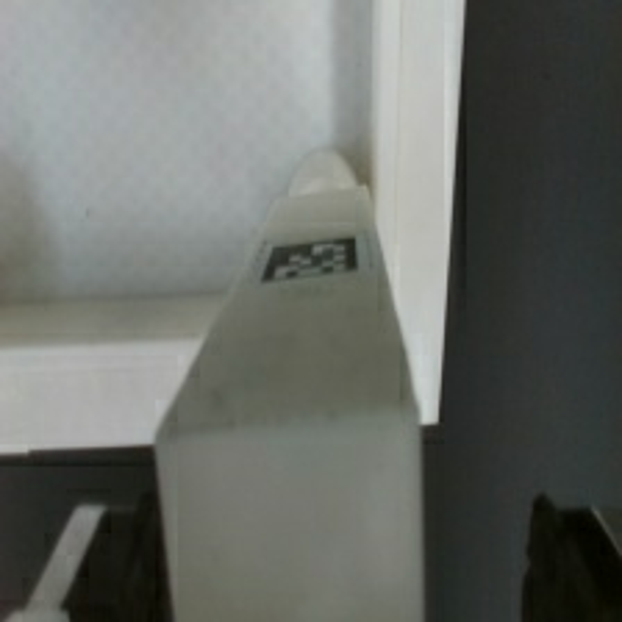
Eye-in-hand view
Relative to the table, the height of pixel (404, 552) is 13.7 cm.
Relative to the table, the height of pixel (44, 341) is 2.2 cm.
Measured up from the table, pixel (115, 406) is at 2.6 cm.
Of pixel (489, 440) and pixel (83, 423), pixel (489, 440) is lower.
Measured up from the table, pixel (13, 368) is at 2.5 cm.
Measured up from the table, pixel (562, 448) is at 0.0 cm.
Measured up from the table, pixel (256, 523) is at 13.7 cm.
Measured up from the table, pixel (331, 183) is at 2.1 cm.
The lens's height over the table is 17.9 cm.
